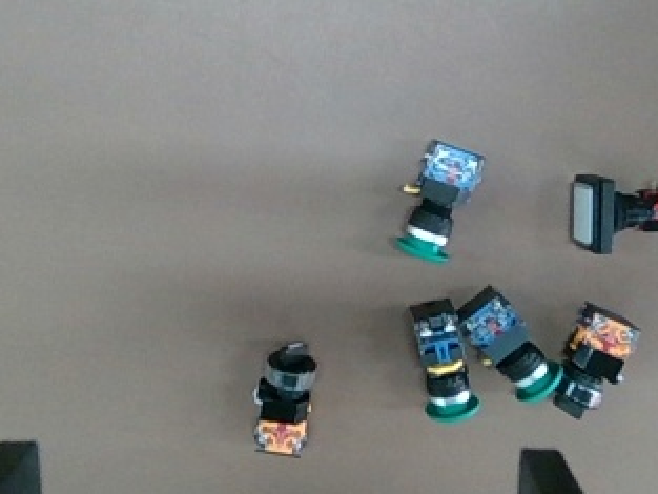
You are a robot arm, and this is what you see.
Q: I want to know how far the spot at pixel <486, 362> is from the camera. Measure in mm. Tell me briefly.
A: The z-distance from the camera to the spot at pixel <486, 362> is 585mm.
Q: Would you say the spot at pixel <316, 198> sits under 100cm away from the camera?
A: Yep.
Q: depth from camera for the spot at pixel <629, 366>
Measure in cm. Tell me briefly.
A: Along the camera's viewing axis, the spot at pixel <629, 366> is 59.9cm out.
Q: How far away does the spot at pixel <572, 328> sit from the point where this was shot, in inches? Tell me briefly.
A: The estimated depth of the spot at pixel <572, 328> from the camera is 23.3in.
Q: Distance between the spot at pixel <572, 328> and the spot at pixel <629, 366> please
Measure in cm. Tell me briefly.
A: The spot at pixel <572, 328> and the spot at pixel <629, 366> sit about 5.2cm from each other.
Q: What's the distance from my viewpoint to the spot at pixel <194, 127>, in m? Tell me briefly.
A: The camera is separated from the spot at pixel <194, 127> by 0.554m.
